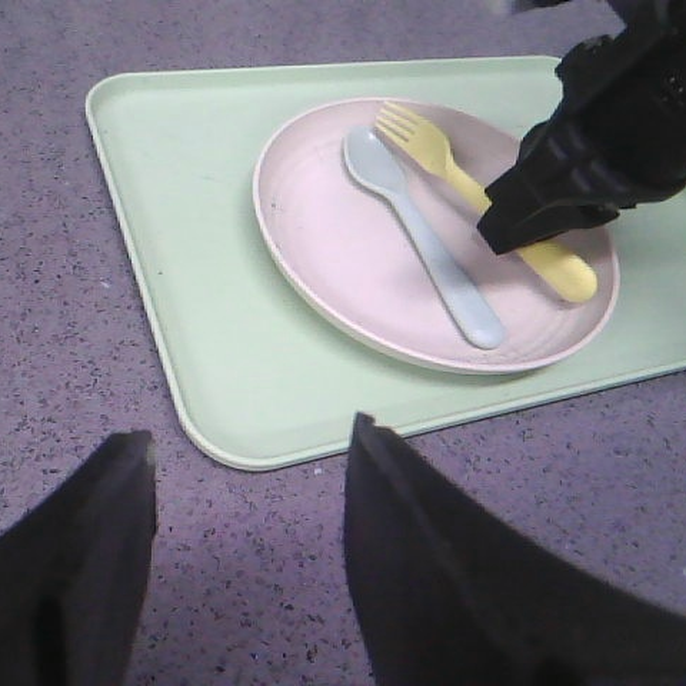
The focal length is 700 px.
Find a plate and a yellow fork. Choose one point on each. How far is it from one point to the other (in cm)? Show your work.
Plate: at (336, 239), depth: about 38.3 cm
Yellow fork: at (412, 132), depth: about 42.0 cm
Offset in the image plane: about 8.4 cm
Depth offset = 42.0 - 38.3 = 3.7 cm
Total distance = sqrt(offset in the image plane^2 + depth offset^2) = sqrt(8.4^2 + 3.7^2) = 9.2 cm
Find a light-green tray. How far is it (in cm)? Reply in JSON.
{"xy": [269, 385], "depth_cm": 32.1}
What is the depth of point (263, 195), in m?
0.37
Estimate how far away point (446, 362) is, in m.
0.31
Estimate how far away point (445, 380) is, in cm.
33.9
